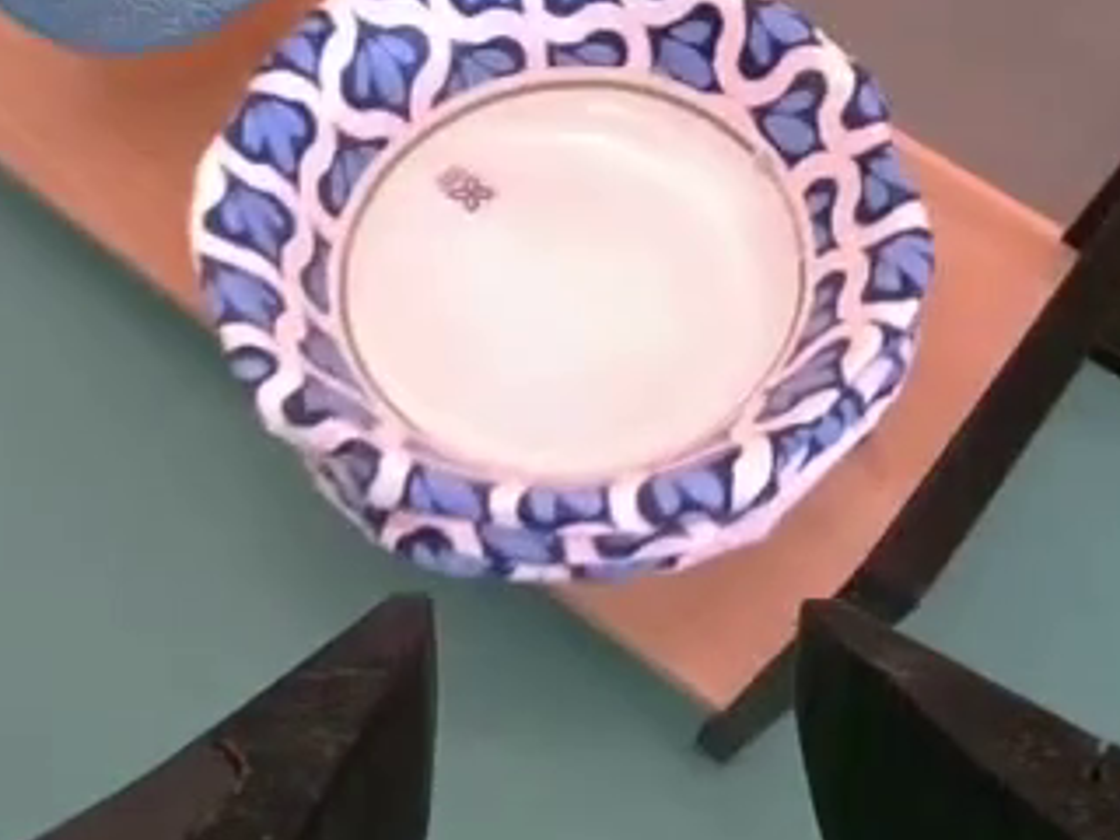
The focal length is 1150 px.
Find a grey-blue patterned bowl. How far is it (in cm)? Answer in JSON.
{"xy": [467, 26], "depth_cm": 33.2}
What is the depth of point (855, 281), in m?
0.29
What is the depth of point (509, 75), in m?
0.34
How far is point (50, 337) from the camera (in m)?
0.41
